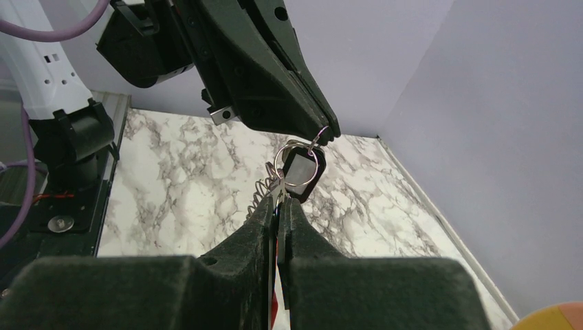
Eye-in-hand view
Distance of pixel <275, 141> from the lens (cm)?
About 75.7 centimeters
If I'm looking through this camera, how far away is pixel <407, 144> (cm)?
About 89.0 centimeters
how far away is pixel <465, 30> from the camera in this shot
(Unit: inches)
About 28.6 inches
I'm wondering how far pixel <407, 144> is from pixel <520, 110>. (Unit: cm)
About 31.7 centimeters
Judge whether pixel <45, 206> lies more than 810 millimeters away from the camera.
No
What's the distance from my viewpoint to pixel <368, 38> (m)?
About 0.769 meters
